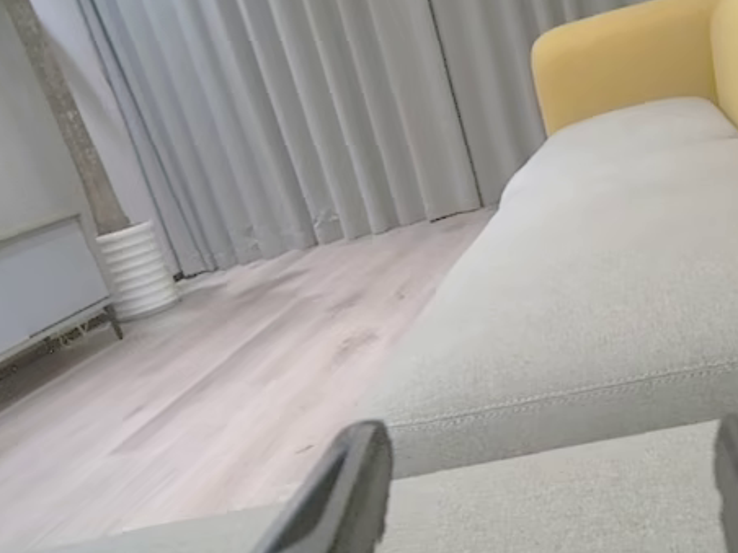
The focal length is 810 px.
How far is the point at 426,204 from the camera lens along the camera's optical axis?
4.004 metres

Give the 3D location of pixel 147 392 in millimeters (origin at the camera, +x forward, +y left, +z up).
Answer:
(2428, 613, -336)

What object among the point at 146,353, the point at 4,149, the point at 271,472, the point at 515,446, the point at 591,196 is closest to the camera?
the point at 515,446

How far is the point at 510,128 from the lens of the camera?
12.507 ft

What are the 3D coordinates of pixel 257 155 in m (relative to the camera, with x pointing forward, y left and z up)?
(4.179, 0.514, 0.568)

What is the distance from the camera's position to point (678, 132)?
70.95 inches

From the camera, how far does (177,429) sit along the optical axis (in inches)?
78.87

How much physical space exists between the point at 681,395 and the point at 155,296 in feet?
10.670

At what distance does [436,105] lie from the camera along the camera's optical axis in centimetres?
387.2

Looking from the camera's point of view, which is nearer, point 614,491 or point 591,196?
point 614,491

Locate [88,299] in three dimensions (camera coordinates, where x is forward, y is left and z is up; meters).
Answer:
(3.231, 1.003, -0.098)

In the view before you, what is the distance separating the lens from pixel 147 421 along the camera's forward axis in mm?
2164

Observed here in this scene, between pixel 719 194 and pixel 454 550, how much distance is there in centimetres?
81.9

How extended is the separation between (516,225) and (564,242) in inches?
9.94

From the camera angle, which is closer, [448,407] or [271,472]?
[448,407]

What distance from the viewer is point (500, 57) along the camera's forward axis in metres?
3.744

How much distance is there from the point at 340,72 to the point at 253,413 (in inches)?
93.39

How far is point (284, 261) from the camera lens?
13.058ft

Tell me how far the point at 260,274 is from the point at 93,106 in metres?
1.094

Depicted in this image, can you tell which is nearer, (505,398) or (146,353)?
(505,398)

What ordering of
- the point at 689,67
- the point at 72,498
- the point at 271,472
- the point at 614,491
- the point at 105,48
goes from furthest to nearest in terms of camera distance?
the point at 105,48 → the point at 689,67 → the point at 72,498 → the point at 271,472 → the point at 614,491

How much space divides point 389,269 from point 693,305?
245.7cm

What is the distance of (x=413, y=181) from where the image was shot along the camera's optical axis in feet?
13.104
